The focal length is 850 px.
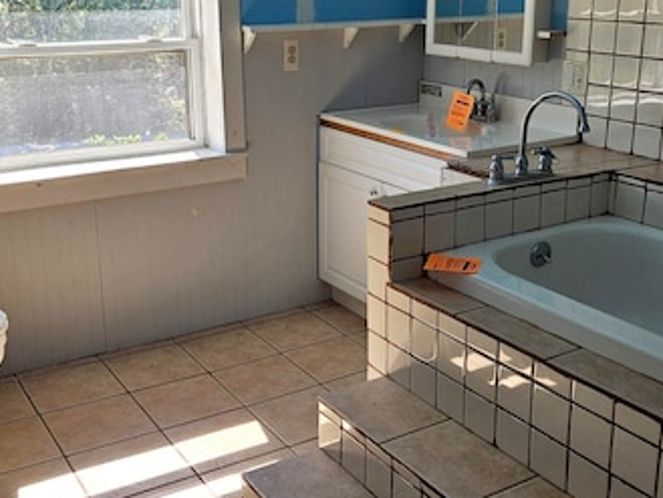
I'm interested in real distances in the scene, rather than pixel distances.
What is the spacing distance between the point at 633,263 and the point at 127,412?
1.73 meters

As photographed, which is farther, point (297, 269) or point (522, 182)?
point (297, 269)

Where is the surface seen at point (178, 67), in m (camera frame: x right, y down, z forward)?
(-0.60, -0.72, 3.31)

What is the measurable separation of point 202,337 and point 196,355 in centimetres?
18

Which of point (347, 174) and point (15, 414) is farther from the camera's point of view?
point (347, 174)

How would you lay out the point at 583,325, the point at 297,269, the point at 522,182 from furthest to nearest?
the point at 297,269 > the point at 522,182 > the point at 583,325

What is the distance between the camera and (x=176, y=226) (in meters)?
3.38

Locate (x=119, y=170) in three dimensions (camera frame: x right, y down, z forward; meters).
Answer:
(-0.78, -0.29, 3.13)

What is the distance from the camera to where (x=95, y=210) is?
3185 mm

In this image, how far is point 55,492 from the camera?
2484mm

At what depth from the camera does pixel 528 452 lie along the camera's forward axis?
6.23 feet

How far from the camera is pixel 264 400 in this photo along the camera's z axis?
2.98 m

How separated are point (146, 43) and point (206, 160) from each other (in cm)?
50

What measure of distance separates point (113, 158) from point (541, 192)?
64.4 inches

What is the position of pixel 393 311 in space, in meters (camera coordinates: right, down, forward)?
(0.17, 0.17, 2.28)

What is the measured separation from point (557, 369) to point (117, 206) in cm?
197

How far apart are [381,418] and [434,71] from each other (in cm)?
206

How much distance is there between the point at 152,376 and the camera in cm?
318

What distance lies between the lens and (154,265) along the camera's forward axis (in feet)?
11.1

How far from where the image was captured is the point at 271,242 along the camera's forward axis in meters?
3.64

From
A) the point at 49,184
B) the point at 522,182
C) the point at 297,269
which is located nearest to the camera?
the point at 522,182

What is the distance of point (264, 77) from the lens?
3.41 m

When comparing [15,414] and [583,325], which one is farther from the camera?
[15,414]
